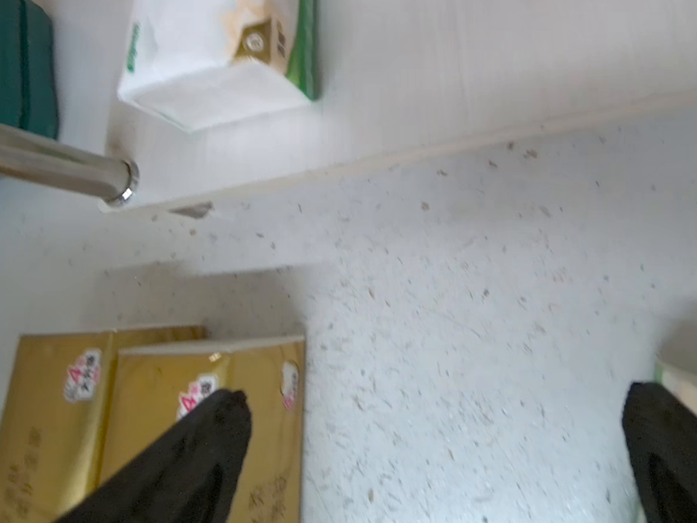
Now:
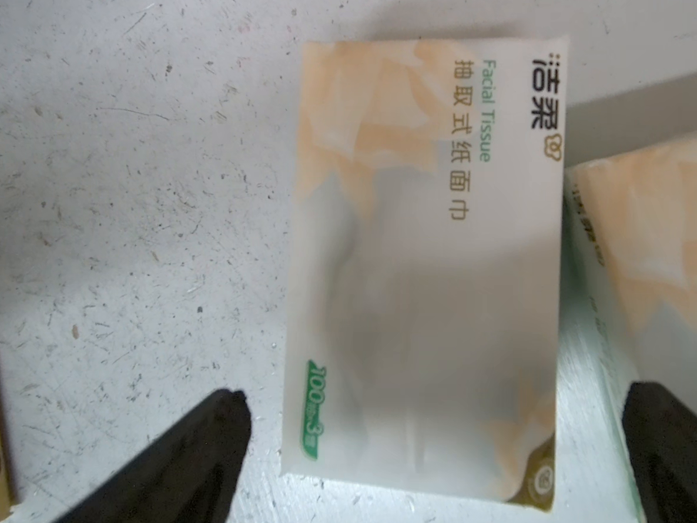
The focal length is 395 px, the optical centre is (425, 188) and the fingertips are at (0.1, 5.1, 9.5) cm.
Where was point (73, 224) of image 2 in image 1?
[384, 399]
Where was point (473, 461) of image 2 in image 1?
out of view
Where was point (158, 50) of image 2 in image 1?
[479, 274]
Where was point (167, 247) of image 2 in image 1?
[463, 449]
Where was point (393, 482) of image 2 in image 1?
out of view
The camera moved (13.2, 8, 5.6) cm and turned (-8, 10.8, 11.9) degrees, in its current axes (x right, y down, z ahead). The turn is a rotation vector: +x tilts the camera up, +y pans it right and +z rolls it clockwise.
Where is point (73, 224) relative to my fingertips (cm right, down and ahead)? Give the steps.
In image 1: (384, 399)
Lens distortion: small
With the camera's turn undone = (384, 399) rotated by (8, -10.8, -11.9) degrees = (350, 349)
Shift in x = 350 - 73 = 277 px
Pixels from centre = 350 - 425 = -75 px
Depth = (focal length * move right - pixels from centre * move ahead) / shift = (395 * 13.2 - (-75) * 5.6) / 277 = (5214 - (-420)) / 277 = 5634 / 277 = 20.3 cm
Right of the camera ≈ -18.2 cm
Down from the camera ≈ 1.7 cm
Offset = (right, down, depth) - fingertips = (-18.2, 1.7, 20.3) - (0.1, 5.1, 9.5) = (-18.3, -3.4, 10.8) cm
Between the fingers? no
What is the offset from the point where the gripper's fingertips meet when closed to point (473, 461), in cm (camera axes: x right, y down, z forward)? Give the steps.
In image 1: out of view, so can't triangulate
Depth by eye ≈ 12.3 cm
Right of the camera ≈ 1.5 cm
Down from the camera ≈ 7.9 cm
Offset = (right, down, depth) - fingertips = (1.5, 7.9, 12.3) - (0.1, 5.1, 9.5) = (1.4, 2.8, 2.8) cm
Between the fingers? no
